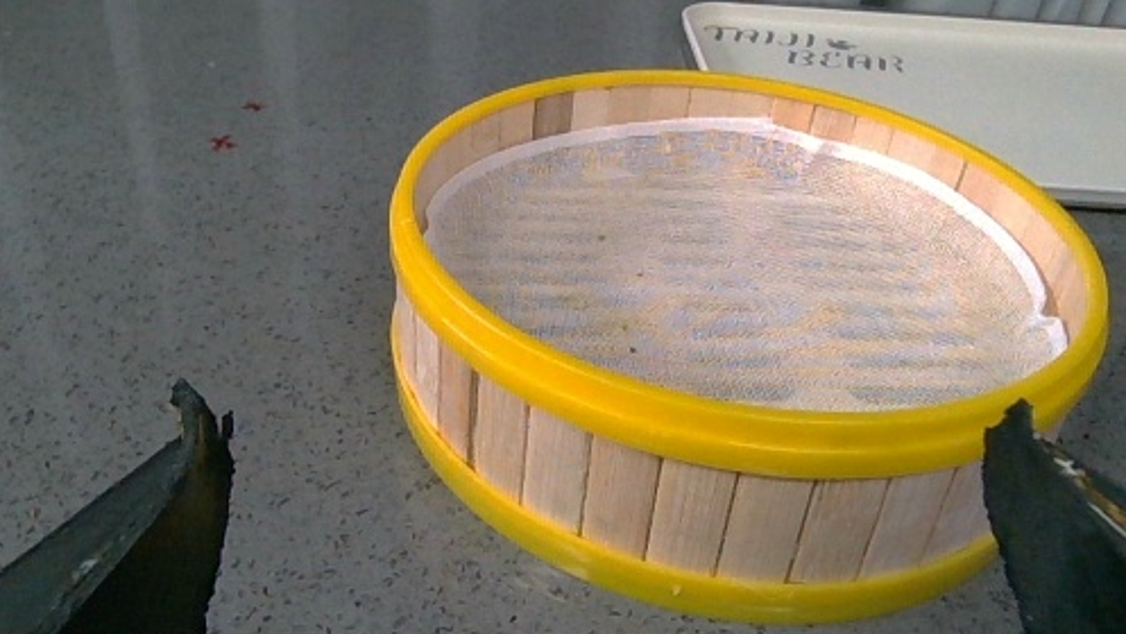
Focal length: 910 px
If the photo were mistakenly rotated 180 degrees and then flipped top-to-bottom, which side of centre would the tray at [1120, 116] be on, right or left?
=> Left
Would the tray at [1120, 116] mostly fit inside a crop of the image's right half?
=> Yes
